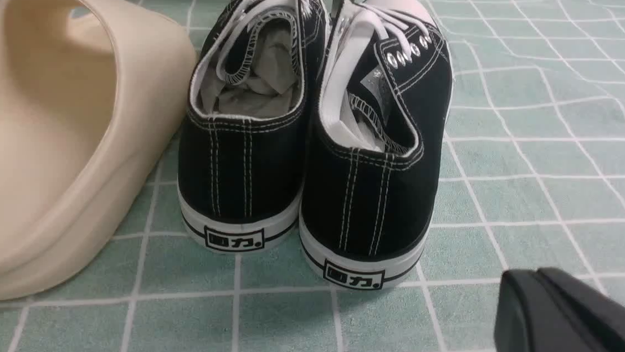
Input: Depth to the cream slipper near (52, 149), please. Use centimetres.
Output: 29.9 centimetres
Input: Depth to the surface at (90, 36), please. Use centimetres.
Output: 37.2 centimetres
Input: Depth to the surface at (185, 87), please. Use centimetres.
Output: 34.7 centimetres
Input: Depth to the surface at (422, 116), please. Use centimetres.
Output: 21.8 centimetres
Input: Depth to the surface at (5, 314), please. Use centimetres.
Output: 24.0 centimetres
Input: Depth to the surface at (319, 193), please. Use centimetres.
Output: 22.4 centimetres
